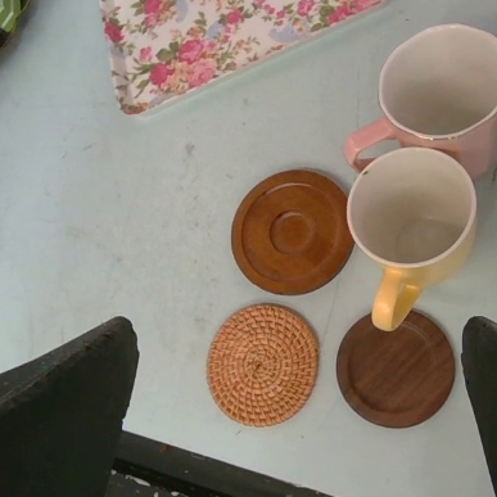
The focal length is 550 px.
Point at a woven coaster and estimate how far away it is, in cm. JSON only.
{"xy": [265, 352], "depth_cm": 45.5}
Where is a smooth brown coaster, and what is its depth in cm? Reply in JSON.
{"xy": [292, 240], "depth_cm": 47.3}
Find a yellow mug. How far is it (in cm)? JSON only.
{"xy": [412, 191], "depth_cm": 39.5}
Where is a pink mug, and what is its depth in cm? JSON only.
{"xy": [443, 89], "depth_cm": 39.2}
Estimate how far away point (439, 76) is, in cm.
38.5
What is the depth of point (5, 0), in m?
0.617
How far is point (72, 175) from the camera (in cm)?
57.6
